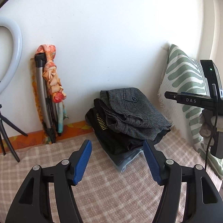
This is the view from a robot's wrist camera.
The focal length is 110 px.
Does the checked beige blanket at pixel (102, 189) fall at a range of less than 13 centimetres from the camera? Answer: No.
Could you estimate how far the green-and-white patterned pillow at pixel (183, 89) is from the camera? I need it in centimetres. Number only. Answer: 42.5
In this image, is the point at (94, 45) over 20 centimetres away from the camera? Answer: Yes.
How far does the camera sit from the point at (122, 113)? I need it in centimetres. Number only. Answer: 30.6
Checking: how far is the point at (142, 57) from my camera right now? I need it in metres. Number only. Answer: 0.425
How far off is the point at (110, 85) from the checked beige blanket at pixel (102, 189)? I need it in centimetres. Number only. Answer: 38.2
